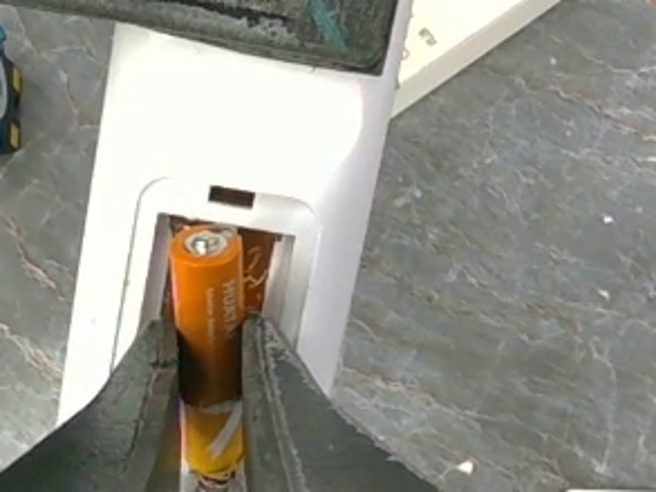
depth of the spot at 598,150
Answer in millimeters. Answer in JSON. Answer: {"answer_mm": 347}
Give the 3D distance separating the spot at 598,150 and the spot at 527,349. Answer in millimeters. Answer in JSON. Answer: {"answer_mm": 76}
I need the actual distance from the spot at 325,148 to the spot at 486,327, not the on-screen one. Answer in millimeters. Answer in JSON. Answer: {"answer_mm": 198}
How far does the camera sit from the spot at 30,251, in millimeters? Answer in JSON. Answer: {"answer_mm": 354}
